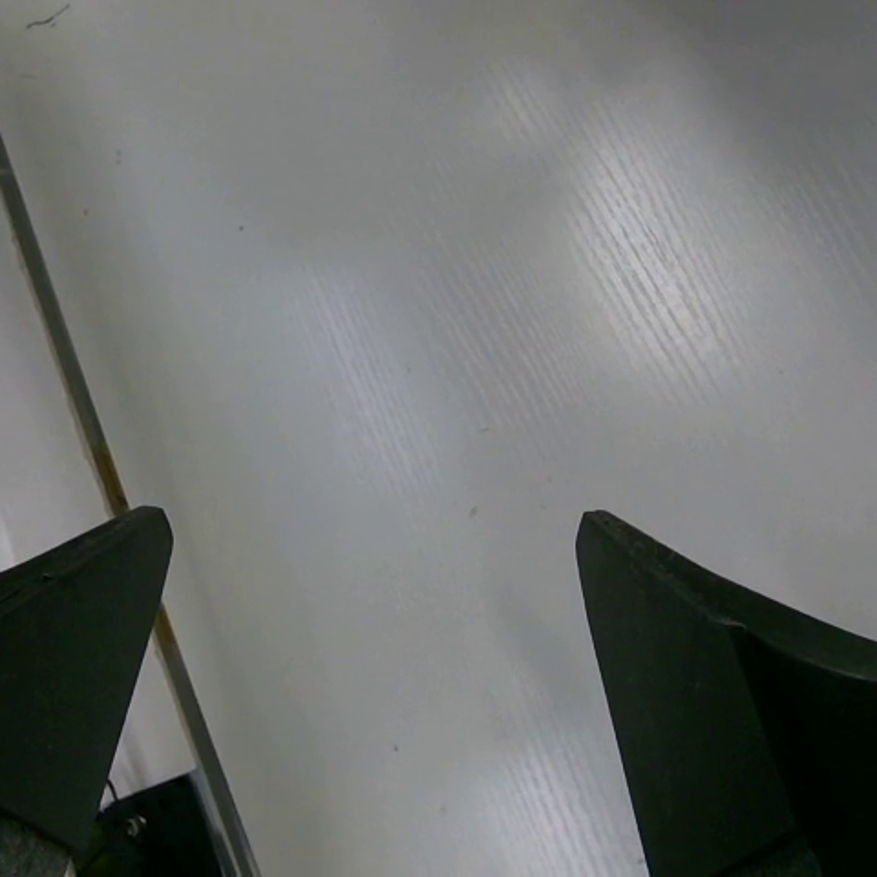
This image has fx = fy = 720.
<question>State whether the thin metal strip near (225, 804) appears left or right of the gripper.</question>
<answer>left</answer>
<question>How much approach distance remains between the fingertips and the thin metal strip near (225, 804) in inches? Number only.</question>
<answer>0.5</answer>
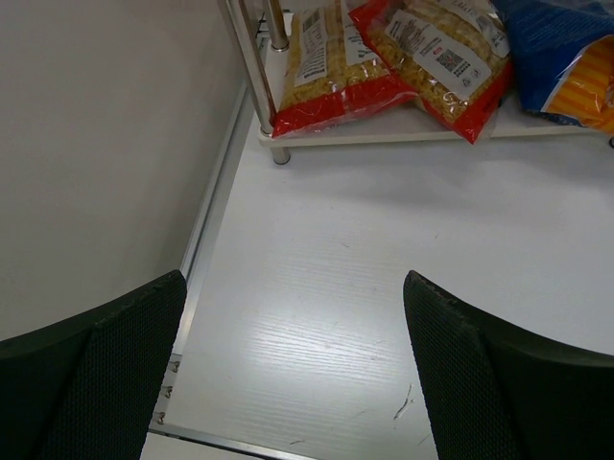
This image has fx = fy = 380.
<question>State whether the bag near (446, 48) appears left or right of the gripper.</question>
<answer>right</answer>
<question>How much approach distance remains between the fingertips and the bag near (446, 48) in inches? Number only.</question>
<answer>13.8</answer>
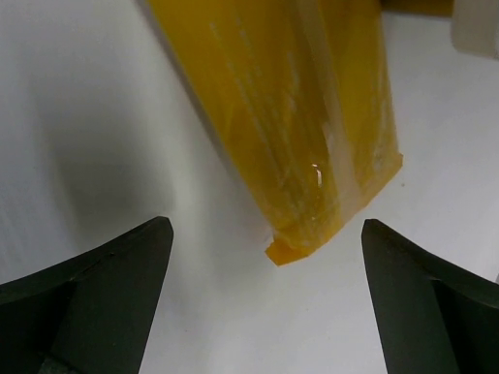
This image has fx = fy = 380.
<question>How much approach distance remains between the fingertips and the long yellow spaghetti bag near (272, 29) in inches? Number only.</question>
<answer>1.2</answer>
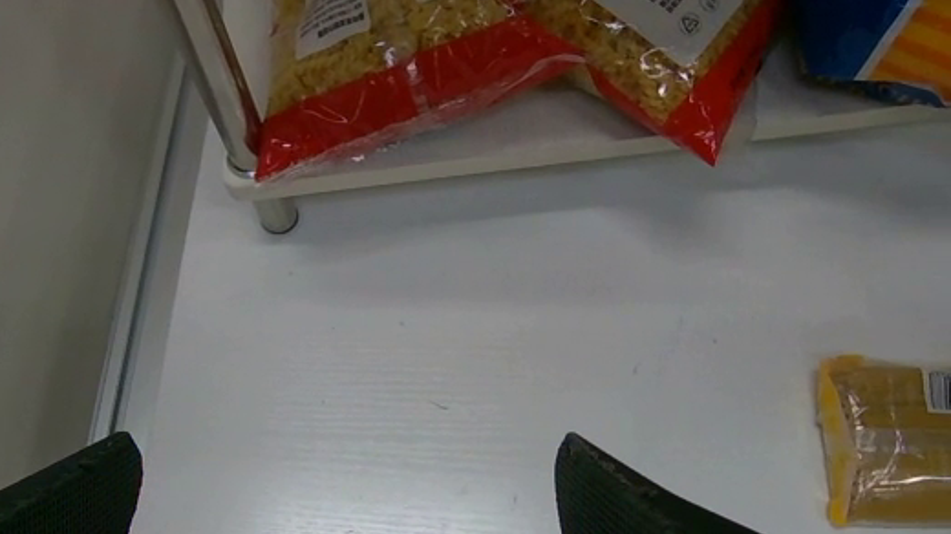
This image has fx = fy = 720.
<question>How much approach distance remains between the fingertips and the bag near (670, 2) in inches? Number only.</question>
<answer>10.9</answer>
